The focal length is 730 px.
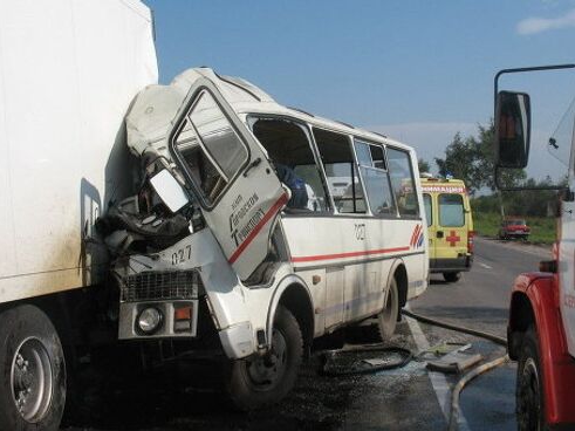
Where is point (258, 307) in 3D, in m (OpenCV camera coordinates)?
(-0.23, 0.71, 5.64)

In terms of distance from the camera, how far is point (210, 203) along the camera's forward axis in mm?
5462

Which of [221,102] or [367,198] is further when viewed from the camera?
[367,198]

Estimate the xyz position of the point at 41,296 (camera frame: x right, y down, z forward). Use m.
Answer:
(-1.64, 0.54, 4.91)

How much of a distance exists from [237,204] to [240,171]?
244 millimetres

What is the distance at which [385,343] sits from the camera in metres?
9.37

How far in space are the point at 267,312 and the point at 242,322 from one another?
400 mm

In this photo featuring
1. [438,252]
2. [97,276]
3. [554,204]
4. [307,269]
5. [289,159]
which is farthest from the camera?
[438,252]

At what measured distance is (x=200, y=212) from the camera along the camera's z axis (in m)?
5.49

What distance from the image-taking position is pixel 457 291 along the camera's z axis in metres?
15.8

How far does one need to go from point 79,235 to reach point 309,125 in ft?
9.67

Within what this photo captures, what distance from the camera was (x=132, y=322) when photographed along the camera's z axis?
5.24 metres

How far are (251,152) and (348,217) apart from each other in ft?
8.89

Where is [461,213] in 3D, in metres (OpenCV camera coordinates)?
(4.16, -0.04, 17.39)

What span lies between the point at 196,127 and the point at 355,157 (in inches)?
124

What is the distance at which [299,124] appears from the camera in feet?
23.5

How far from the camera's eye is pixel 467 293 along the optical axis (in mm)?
15310

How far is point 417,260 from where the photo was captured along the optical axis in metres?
10.6

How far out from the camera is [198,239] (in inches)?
212

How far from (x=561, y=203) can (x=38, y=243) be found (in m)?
3.12

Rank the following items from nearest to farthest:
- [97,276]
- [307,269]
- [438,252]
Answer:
1. [97,276]
2. [307,269]
3. [438,252]

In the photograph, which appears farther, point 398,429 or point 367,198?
point 367,198
